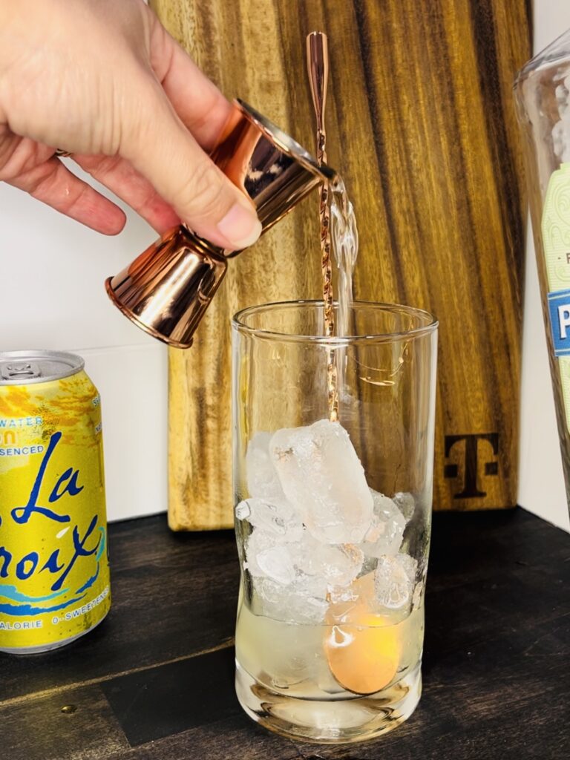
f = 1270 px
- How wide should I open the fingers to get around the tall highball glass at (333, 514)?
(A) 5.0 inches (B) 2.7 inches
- B
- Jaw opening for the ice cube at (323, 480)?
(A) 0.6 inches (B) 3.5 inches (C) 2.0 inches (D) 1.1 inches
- D
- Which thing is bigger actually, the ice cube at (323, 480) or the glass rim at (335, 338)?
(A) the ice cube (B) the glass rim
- B
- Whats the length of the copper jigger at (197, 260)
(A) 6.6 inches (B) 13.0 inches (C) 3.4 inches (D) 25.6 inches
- C
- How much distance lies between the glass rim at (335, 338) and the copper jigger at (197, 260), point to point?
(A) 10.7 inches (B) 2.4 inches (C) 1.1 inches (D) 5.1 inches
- B
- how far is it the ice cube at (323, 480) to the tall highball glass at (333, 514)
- 0.5 inches
